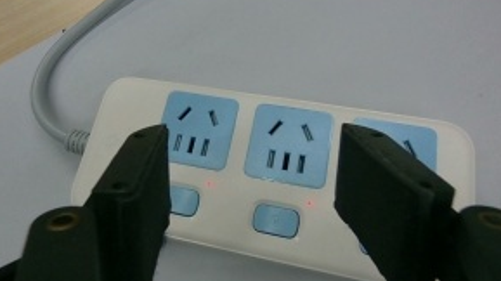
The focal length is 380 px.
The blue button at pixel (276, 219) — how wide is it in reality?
Probably around 1.2 cm.
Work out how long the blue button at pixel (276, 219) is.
Roughly 1.8 cm at its longest.
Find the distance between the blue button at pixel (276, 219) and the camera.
15.0 cm.
